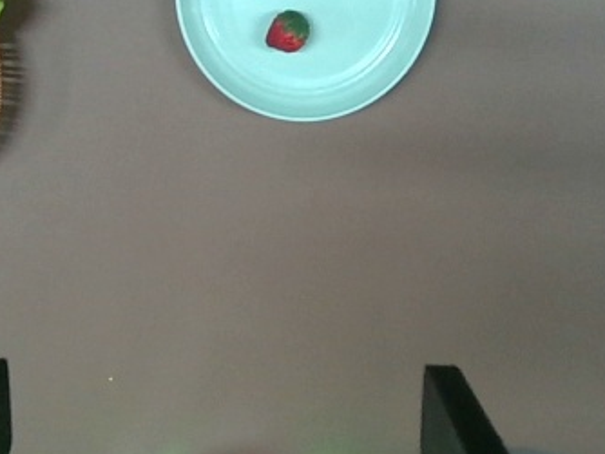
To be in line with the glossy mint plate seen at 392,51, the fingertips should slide 11.4 centimetres to the right.
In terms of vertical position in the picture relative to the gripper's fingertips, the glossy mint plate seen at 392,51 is further up.
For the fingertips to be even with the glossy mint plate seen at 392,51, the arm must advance 40.7 centimetres.
